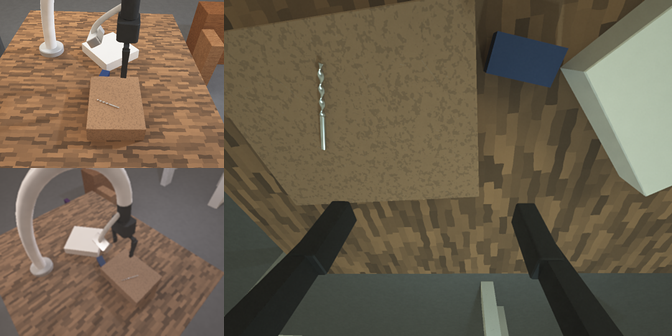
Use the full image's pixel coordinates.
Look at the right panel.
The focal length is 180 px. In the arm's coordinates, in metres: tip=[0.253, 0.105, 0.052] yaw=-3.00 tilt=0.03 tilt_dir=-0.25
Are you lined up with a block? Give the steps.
Block: at (524, 59)
Going straight down, the gripper lands at: (441, 153)
Error right in the picture ≈ 0.062 m
Error up in the picture ≈ 0.065 m
Picture right, in the arm's axes = (cos(yaw), sin(yaw)) = (cos(-3.00), sin(-3.00)) = (-0.990, -0.141)
Picture up, in the arm's axes = (-sin(yaw), cos(yaw)) = (0.141, -0.990)
Move = error right · picture right + error up · picture up = 0.062 · (-0.990, -0.141) + 0.065 · (0.141, -0.990) = (-0.052, -0.073) m
New position = tip + move = (0.253, 0.105) + (-0.052, -0.073) = (0.201, 0.032) m
Length of the move = √((-0.052)² + (-0.073)²) = 0.090 m
Lined up (within 0.02 m)? 0.090 ≥ 0.02, so no
